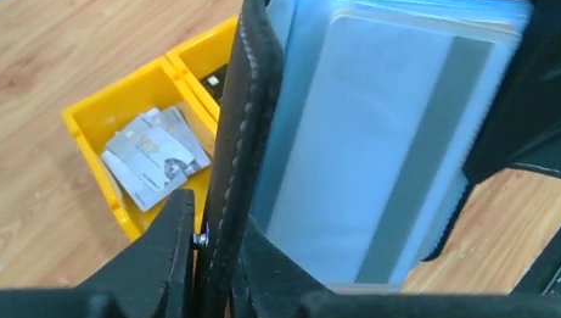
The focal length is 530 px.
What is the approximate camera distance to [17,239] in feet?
1.660

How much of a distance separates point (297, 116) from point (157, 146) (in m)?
0.403

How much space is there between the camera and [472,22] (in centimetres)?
14.6

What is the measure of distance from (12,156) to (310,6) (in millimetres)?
521

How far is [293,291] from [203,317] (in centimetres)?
2.0

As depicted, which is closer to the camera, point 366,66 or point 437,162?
point 366,66

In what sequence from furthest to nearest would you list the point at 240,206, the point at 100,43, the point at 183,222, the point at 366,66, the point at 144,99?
the point at 100,43, the point at 144,99, the point at 366,66, the point at 183,222, the point at 240,206

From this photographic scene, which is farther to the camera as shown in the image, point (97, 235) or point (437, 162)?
point (97, 235)

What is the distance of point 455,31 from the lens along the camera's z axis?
0.145m

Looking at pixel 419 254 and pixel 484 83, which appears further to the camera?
pixel 419 254

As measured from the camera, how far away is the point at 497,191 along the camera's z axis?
528 millimetres

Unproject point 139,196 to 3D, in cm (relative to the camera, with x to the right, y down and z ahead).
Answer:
(-13.9, 3.7, 50.3)

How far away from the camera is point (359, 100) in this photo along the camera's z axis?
14.9 cm

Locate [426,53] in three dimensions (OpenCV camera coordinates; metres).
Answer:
(0.039, -0.029, 0.146)

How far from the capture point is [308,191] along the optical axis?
0.161m

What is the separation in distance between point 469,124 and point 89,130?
429 millimetres

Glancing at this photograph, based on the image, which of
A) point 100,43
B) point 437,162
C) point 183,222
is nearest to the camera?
point 183,222

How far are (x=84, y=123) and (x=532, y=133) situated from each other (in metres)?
0.427

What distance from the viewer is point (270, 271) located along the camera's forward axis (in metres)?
0.092

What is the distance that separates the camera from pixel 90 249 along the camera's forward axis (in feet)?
1.644

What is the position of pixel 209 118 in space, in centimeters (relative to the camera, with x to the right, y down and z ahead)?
(-6.6, -3.7, 48.0)

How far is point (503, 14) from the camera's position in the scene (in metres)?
0.149
